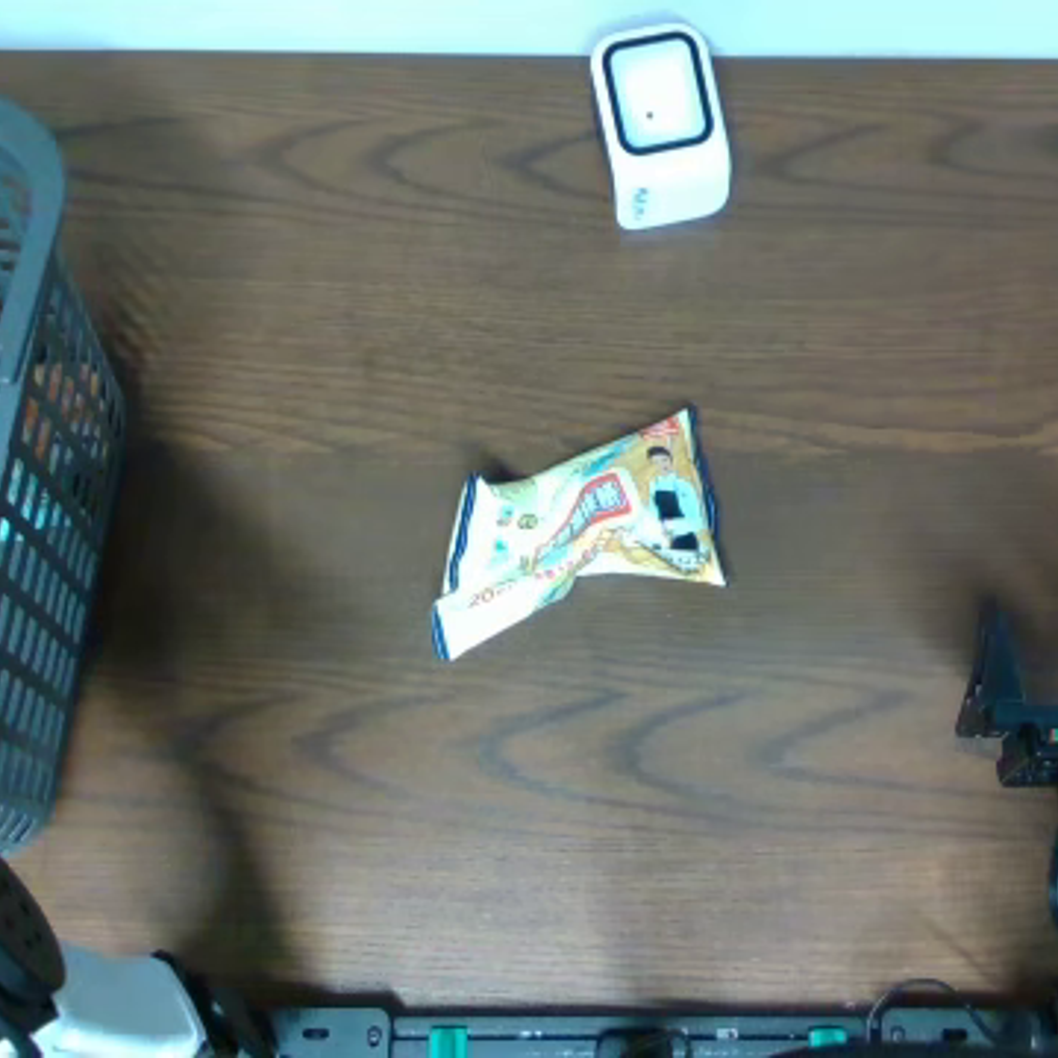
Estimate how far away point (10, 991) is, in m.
0.458
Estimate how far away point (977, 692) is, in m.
0.757
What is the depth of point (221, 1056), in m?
0.690
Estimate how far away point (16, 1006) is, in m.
0.463
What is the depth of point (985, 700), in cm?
70.5
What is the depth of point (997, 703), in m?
0.701
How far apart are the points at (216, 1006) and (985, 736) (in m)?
0.436
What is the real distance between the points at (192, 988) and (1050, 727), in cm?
47.1
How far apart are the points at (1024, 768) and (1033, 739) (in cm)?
3.1
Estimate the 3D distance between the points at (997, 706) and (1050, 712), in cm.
2.7
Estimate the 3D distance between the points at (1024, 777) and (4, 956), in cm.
52.2
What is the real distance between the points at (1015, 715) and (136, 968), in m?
0.467
